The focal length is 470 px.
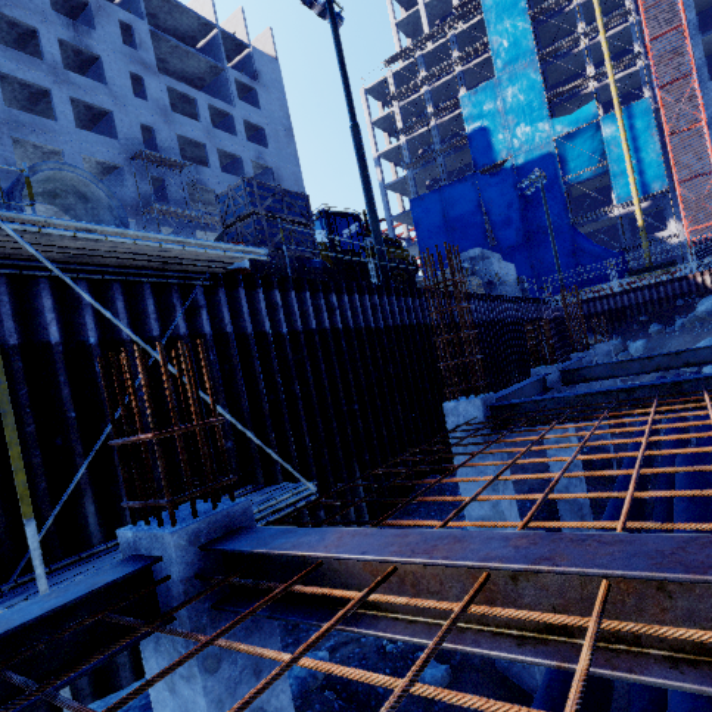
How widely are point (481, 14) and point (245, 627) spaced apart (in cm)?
6613

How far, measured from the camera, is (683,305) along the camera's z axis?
3473 cm

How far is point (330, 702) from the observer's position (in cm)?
573

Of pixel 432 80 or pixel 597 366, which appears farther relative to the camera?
pixel 432 80

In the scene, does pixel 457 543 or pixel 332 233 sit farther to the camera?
pixel 332 233

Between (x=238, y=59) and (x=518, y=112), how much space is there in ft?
95.2

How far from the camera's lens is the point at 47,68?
106 feet

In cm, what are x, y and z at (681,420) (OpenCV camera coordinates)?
(1072, 215, 1503)

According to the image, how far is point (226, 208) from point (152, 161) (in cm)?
2925

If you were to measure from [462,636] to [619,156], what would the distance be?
50.1m

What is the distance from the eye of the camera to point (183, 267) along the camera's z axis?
7.96m

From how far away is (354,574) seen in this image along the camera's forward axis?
2330 millimetres

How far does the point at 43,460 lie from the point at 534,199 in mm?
48722

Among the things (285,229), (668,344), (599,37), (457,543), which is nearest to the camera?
(457,543)

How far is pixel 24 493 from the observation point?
4548mm

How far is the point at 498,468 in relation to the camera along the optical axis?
6.87m

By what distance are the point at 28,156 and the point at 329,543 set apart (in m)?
39.9

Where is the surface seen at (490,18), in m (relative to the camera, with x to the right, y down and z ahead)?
(13.41, -33.31, 47.80)

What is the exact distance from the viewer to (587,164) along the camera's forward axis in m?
44.1

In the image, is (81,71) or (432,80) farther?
(432,80)

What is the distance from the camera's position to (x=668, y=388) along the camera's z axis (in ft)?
18.6

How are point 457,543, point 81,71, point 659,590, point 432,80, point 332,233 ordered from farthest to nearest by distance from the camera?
point 432,80 > point 81,71 > point 332,233 > point 457,543 > point 659,590

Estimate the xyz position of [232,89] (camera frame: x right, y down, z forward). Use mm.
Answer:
(-11501, -24931, 45896)
